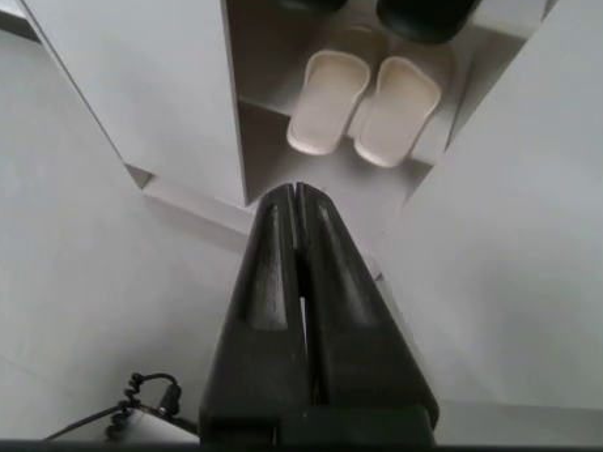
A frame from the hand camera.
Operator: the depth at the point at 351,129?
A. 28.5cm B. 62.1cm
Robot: B
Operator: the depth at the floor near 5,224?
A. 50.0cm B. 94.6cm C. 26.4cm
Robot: B
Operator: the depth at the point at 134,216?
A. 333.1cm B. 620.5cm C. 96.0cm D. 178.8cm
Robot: C
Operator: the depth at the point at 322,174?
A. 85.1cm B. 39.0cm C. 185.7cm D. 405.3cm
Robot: A
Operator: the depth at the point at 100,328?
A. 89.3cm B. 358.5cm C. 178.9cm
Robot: A
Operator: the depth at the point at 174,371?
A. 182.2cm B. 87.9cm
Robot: B
